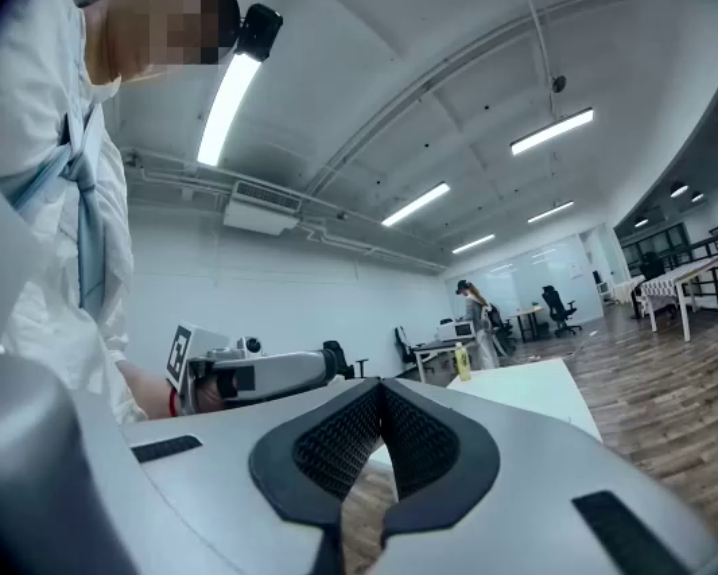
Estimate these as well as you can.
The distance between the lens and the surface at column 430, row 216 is 4711 millimetres.
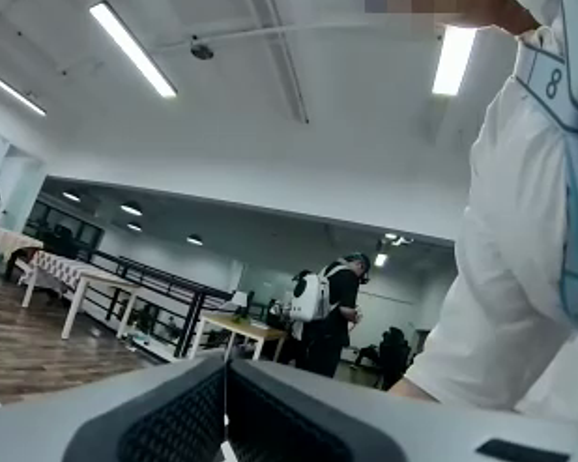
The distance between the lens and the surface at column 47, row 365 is 1588 millimetres.
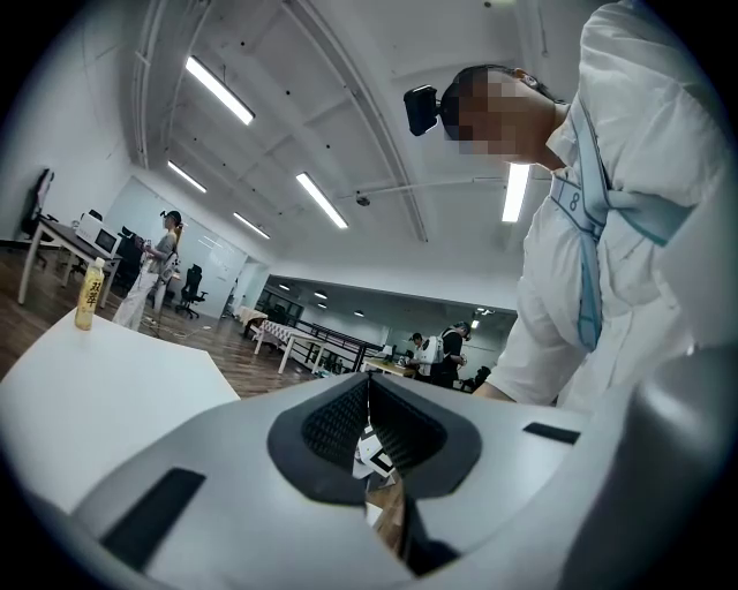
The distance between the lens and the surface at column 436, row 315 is 4551 millimetres.
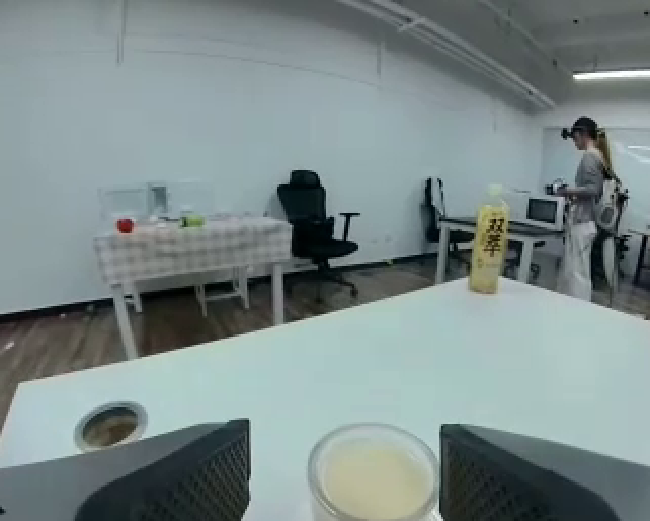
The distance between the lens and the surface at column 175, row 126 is 2269 millimetres.
